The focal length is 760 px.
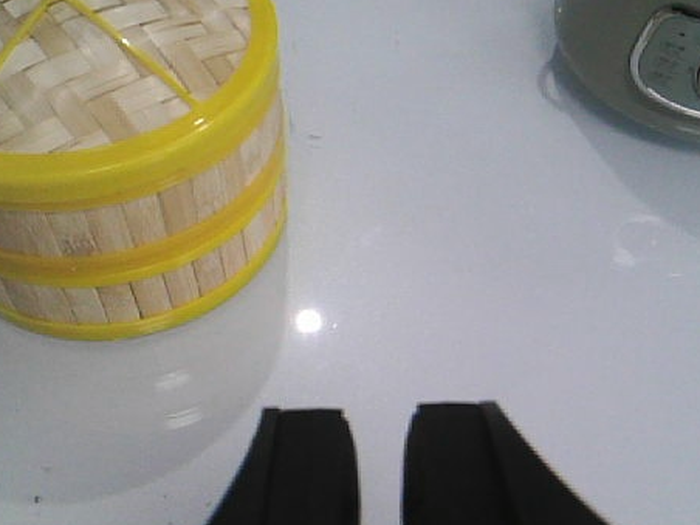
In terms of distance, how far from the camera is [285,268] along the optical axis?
49.7cm

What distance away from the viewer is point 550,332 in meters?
0.47

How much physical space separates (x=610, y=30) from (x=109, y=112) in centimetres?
35.4

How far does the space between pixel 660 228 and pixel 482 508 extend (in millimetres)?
484

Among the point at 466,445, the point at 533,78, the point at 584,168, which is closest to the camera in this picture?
the point at 466,445

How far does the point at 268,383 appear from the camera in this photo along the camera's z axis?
44.7cm

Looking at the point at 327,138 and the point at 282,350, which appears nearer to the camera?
the point at 282,350

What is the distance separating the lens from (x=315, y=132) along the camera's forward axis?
57.5 centimetres

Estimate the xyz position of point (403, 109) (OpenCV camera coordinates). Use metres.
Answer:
(0.042, -0.120, 0.595)

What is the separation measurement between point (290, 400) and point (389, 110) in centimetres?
25.8

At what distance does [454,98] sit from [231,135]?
0.868 feet

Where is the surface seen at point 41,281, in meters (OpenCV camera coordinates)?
(-0.165, 0.010, 0.414)

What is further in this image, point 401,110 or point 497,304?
point 401,110

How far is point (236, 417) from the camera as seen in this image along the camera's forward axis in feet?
1.42

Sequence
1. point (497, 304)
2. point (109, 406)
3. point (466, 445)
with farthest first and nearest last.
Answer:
1. point (497, 304)
2. point (109, 406)
3. point (466, 445)

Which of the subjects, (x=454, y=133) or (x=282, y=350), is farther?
(x=454, y=133)

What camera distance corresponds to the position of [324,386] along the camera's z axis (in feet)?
1.47

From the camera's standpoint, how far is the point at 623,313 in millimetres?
485

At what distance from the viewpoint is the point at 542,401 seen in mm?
446

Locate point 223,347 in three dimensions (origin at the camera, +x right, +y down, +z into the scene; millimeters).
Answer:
(-76, 51, 460)

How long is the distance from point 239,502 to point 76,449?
359mm

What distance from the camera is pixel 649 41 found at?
510 mm

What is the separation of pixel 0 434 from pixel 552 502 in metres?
0.40
